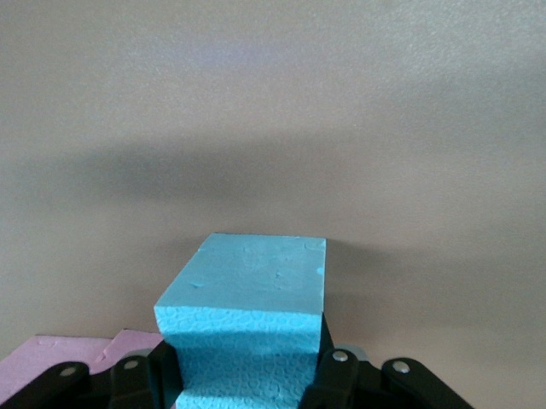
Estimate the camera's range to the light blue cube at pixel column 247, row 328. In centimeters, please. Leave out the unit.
11.2
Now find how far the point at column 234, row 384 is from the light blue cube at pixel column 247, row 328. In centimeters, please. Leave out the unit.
2.7
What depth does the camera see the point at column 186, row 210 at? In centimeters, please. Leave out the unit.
16.9
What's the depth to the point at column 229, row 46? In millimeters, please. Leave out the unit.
140
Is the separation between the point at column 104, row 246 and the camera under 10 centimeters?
No.
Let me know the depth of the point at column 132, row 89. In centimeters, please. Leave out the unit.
15.3
